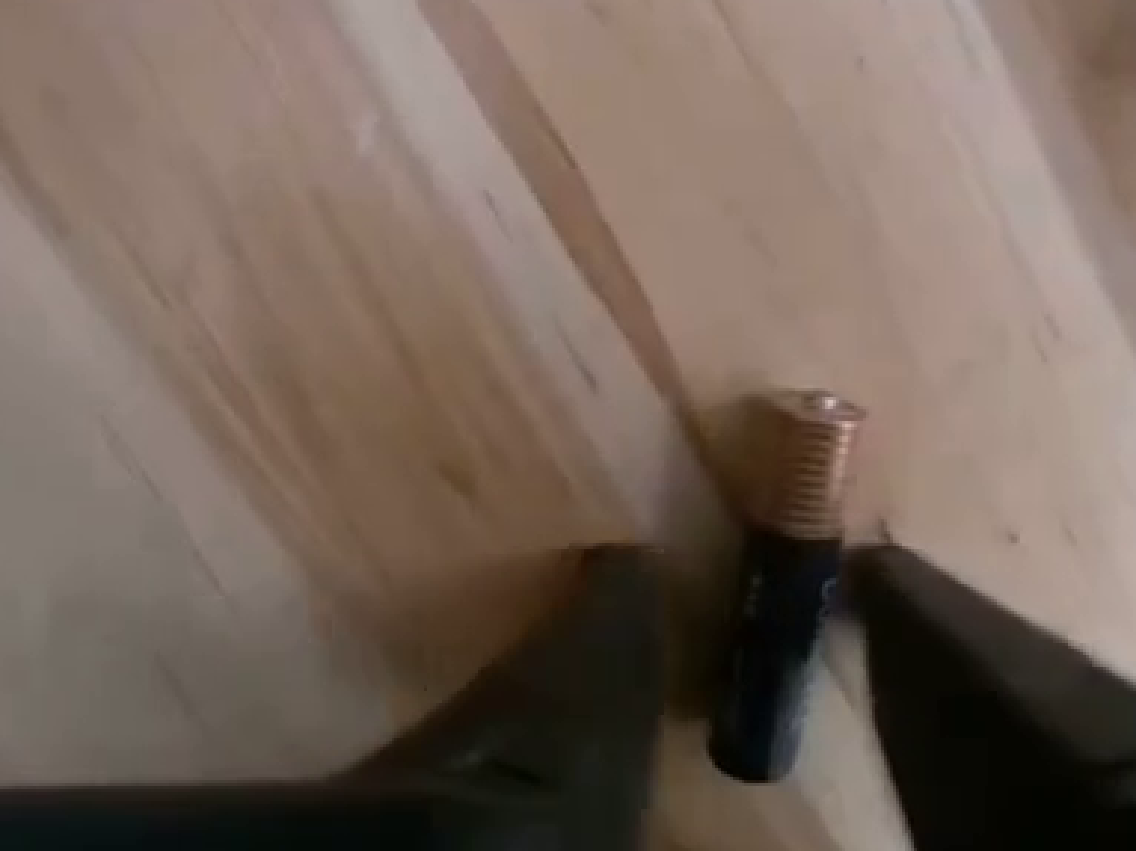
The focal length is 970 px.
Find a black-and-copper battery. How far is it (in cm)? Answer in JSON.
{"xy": [793, 550], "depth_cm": 9.5}
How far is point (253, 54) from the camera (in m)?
0.081
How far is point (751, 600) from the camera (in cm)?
9.8
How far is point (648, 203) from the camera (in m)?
0.088
